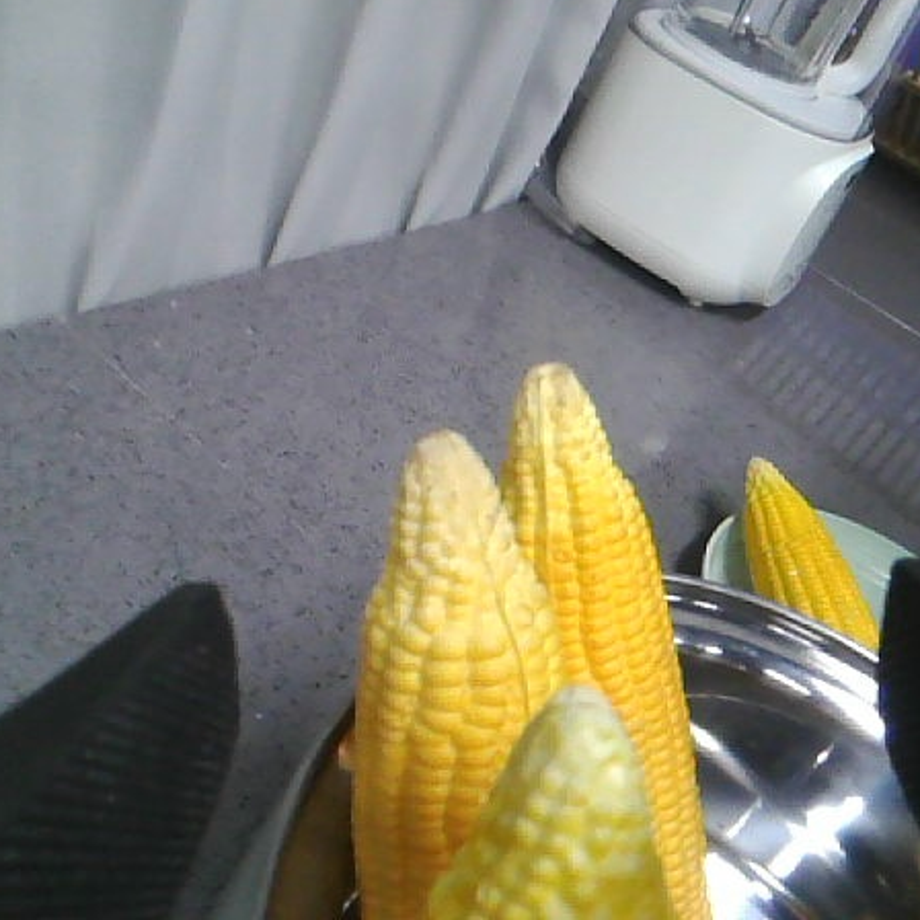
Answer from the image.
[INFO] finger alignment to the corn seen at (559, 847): 0.1 centimetres to the right / 2.8 centimetres down
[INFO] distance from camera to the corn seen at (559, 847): 12.8 centimetres
